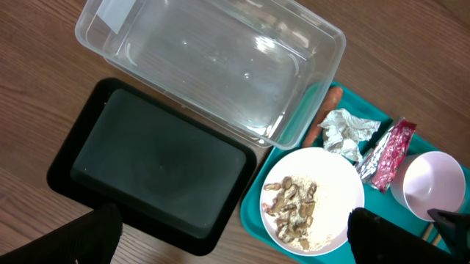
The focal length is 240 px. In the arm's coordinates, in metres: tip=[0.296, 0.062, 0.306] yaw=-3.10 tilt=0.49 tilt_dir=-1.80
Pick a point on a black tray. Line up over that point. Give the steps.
Black tray: pixel (144, 160)
Spot straight below the gripper: (208, 155)
Offset right in the picture: about -0.104 m
Offset up in the picture: about -0.010 m
Picture right, in the arm's axes = (cos(yaw), sin(yaw)) = (cos(-3.10), sin(-3.10)) = (-0.999, -0.042)
Picture up, in the arm's axes = (-sin(yaw), cos(yaw)) = (0.042, -0.999)
Move = offset right * picture right + offset up * picture up = -0.104 * (-0.999, -0.042) + (-0.010) * (0.042, -0.999) = (0.103, 0.014) m
Target = tip + move = (0.296, 0.062) + (0.103, 0.014) = (0.399, 0.076) m
Distance to move = sqrt(0.103^2 + 0.014^2) = 0.104 m
Lined up before moving (within 0.02 m)? 0.104 >= 0.02, so no
